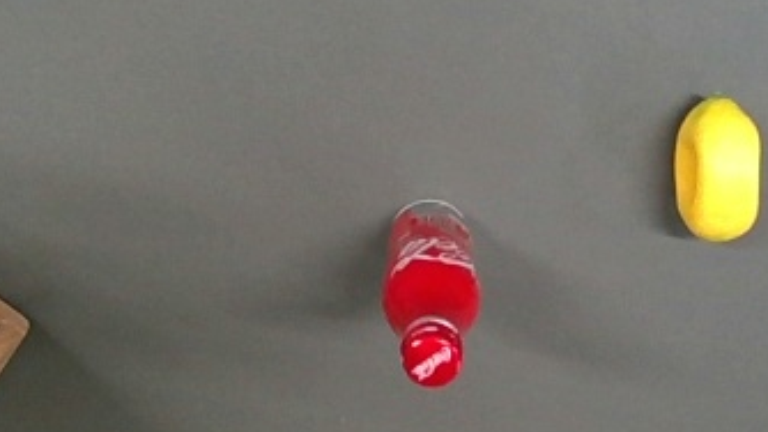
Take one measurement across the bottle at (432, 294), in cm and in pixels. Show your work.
Actual size ≈ 4.9 cm
Opposite edges: (382, 294), (479, 294)
Size in pixels = 479 - 382 = 97 px
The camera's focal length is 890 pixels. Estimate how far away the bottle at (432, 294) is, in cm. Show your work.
Distance = focal length * actual size / size in pixels = 890 * 4.9 / 97 = 45.0 cm
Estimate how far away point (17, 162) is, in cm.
56.0
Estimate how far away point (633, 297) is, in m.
0.584
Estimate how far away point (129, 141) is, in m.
0.554
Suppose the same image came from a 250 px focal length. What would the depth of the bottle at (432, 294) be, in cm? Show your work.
Distance = focal length * actual size / size in pixels = 250 * 4.9 / 97 = 12.6 cm
